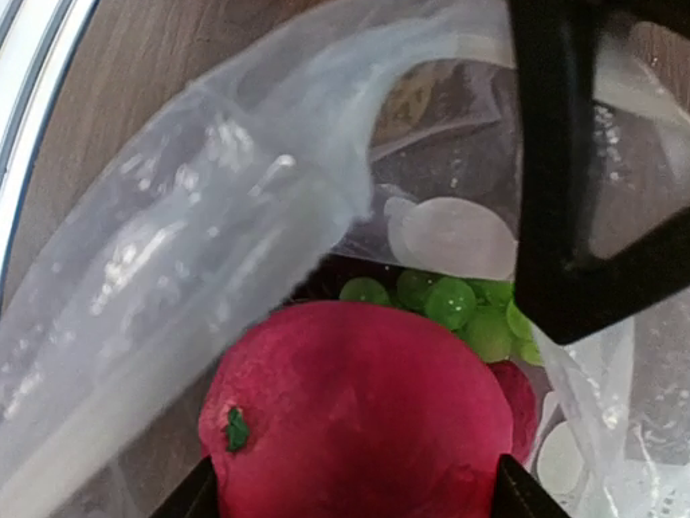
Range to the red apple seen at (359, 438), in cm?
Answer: 7 cm
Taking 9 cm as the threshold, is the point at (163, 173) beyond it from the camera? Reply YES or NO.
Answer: YES
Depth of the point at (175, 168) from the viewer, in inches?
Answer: 8 in
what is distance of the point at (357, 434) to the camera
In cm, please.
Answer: 7 cm
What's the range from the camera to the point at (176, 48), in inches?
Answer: 8 in
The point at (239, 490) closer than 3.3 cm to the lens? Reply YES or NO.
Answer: NO
